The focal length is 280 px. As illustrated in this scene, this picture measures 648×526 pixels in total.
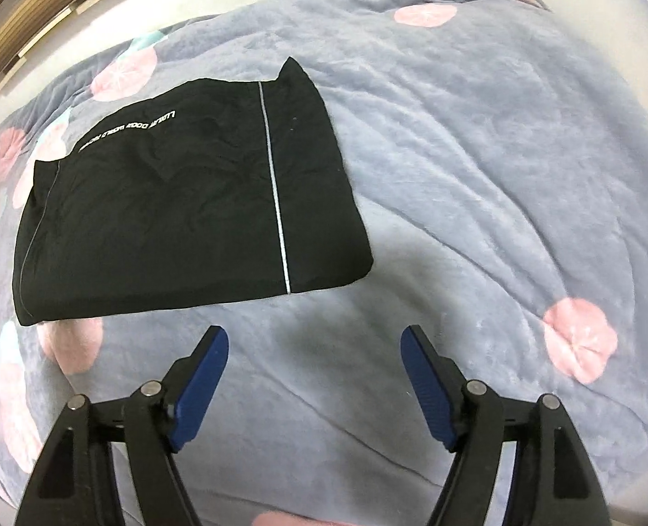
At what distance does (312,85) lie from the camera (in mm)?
335

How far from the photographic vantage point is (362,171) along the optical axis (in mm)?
307

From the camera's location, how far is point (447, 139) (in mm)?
311

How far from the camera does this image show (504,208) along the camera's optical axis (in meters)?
0.278

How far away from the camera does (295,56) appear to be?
37.1 centimetres

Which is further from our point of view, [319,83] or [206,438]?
[319,83]

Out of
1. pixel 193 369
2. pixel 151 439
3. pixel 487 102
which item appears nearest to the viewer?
pixel 151 439

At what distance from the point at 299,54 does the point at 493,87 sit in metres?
0.309

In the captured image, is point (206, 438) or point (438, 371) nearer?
point (438, 371)

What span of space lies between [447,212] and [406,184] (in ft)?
0.186

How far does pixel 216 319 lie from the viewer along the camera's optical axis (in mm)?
255

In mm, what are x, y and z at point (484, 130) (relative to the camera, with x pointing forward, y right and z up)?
(304, 217, 177)

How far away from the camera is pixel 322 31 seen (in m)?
0.382

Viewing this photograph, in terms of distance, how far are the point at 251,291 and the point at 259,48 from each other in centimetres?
43.4

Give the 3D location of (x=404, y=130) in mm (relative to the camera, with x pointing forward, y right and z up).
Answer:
(319, 103, 168)

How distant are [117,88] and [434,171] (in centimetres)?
66.1

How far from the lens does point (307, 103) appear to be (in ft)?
1.079

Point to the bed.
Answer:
[501,175]
